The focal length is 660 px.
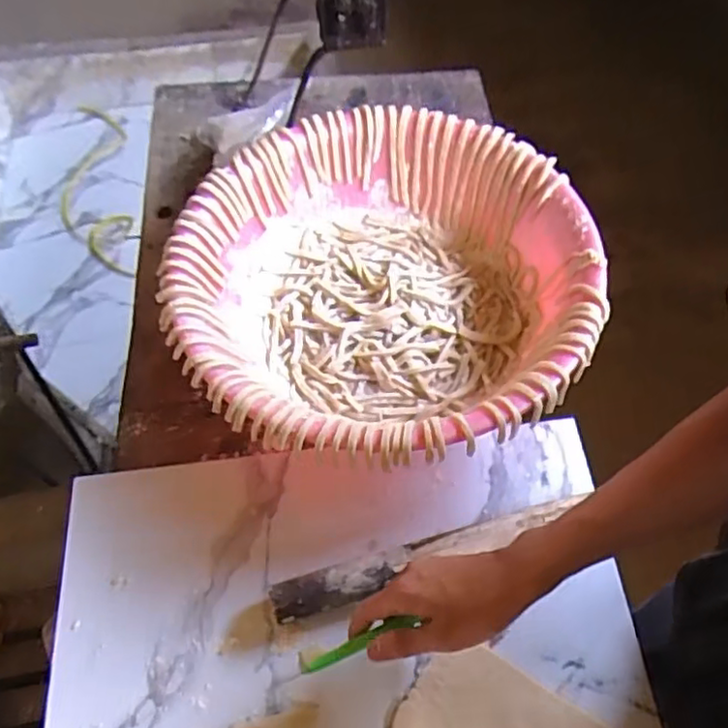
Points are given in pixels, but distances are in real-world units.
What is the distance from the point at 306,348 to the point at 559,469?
0.293 m

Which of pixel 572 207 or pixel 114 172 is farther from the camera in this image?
pixel 114 172

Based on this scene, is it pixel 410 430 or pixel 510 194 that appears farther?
pixel 510 194

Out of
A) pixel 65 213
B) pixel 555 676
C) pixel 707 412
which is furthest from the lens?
pixel 65 213

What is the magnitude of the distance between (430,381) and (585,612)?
26.6 centimetres

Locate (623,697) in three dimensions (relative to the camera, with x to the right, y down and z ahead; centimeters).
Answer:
(21.6, 27.7, 52.4)

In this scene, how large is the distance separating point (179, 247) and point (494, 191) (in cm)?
34.7

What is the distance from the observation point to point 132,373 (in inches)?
29.39

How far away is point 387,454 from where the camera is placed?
1.777 ft

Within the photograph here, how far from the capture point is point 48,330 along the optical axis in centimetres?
179.1

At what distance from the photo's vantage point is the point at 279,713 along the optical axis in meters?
0.528

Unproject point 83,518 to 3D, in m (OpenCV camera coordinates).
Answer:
(-0.261, 0.145, 0.632)

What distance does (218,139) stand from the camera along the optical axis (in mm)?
864

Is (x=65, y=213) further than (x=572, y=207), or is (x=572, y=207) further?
(x=65, y=213)

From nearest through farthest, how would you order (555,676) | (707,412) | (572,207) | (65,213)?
(707,412), (555,676), (572,207), (65,213)

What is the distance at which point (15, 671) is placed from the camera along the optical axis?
93.0 cm

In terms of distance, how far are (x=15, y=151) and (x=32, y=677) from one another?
1779 mm

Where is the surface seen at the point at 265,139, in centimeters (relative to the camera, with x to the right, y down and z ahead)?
(-10.5, -24.4, 73.8)

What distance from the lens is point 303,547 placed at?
0.604 metres

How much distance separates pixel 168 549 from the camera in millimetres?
612

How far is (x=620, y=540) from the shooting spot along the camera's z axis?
0.443 meters

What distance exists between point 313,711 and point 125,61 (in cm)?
210.9

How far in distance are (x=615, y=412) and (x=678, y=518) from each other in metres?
1.743
